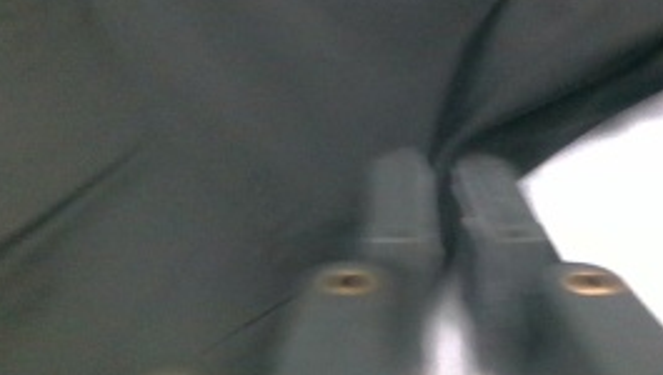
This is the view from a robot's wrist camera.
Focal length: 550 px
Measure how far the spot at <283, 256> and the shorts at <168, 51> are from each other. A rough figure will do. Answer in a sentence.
Going straight from the spot at <283, 256> to the shorts at <168, 51> covers 8 cm.
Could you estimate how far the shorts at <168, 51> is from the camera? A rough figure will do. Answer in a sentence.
In this image, the depth of the shorts at <168, 51> is roughly 16 cm.
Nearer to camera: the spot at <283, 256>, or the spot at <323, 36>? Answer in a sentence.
Between the spot at <283, 256> and the spot at <323, 36>, the one closer to the camera is the spot at <283, 256>.
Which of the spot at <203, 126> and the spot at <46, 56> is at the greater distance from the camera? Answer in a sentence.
Out of the spot at <203, 126> and the spot at <46, 56>, the one further from the camera is the spot at <46, 56>.
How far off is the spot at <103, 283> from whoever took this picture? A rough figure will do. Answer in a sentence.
The range from the camera to the spot at <103, 283> is 12 cm.
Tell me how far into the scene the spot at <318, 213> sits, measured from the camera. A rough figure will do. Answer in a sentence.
The distance from the camera to the spot at <318, 213> comes out to 12 cm.
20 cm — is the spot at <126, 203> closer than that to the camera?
yep
